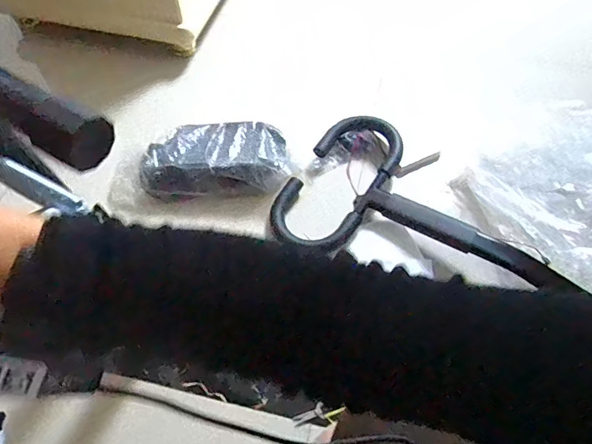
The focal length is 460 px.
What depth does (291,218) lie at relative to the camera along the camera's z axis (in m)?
1.011

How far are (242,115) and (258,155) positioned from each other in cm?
101.5

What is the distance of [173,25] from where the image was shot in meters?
1.207

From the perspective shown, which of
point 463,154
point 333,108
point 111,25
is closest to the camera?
point 111,25

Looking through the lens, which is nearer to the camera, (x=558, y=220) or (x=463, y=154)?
(x=558, y=220)

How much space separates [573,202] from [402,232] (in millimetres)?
357

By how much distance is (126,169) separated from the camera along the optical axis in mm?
1031

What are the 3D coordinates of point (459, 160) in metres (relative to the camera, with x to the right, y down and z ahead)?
(0.584, -0.221, 1.623)

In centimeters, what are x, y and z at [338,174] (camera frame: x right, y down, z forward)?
(10.1, -11.1, 106.7)

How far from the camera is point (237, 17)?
185.5 centimetres

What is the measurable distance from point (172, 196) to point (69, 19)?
69.6 centimetres

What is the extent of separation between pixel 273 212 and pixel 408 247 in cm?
29.5

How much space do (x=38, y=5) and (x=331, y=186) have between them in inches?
39.22

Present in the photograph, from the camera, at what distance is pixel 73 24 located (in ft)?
4.320

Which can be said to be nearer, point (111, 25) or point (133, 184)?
point (133, 184)

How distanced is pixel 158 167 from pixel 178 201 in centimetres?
9.1

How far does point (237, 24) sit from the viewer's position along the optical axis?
1857 mm

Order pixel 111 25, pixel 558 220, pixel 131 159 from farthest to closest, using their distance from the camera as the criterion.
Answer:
1. pixel 111 25
2. pixel 131 159
3. pixel 558 220

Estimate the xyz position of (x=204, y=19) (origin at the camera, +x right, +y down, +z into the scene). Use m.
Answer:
(-0.263, -0.586, 1.313)

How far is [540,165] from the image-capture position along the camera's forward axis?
3.166ft

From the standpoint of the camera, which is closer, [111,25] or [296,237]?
[296,237]

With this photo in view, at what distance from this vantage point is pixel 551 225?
0.876m

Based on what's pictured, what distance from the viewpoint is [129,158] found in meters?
1.033
